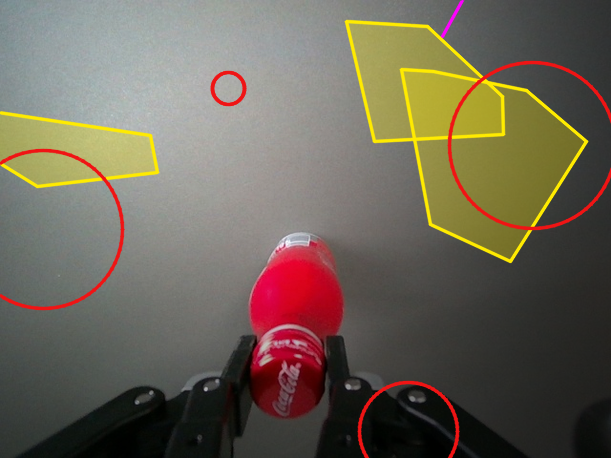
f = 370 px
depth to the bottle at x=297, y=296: 167 mm.
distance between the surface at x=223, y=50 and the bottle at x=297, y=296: 213 mm.
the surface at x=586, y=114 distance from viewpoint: 295 mm.
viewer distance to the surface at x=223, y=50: 281 mm.
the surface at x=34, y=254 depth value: 305 mm.
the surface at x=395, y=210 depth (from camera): 304 mm.
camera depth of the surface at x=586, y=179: 304 mm.
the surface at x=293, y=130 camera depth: 292 mm.
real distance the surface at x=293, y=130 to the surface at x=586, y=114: 237 mm.
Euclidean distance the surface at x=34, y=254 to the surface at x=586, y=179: 465 mm.
